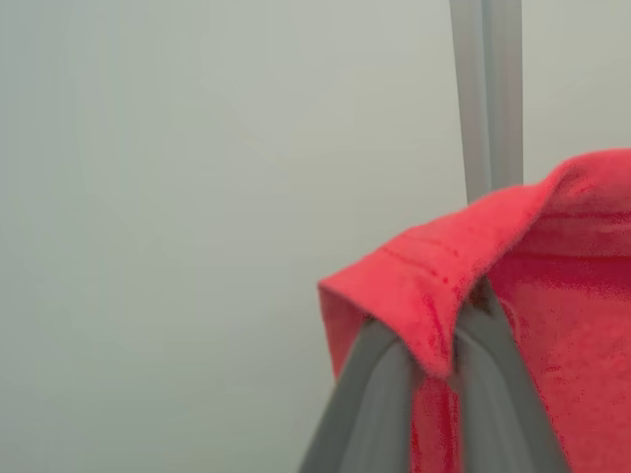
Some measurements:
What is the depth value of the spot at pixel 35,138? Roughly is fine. Approximately 0.33 meters.
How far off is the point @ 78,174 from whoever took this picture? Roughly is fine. 0.35 meters from the camera.
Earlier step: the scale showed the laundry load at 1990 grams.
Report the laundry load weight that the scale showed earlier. 1990 grams
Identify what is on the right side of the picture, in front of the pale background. It is a piece of red cloth with a folded edge.
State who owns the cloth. Can't tell from the photo
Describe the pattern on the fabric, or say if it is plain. Plain, with no printed pattern
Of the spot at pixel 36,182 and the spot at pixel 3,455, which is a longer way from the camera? The more distant is the spot at pixel 3,455.
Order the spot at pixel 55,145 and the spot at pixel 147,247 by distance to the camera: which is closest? It's the spot at pixel 55,145.
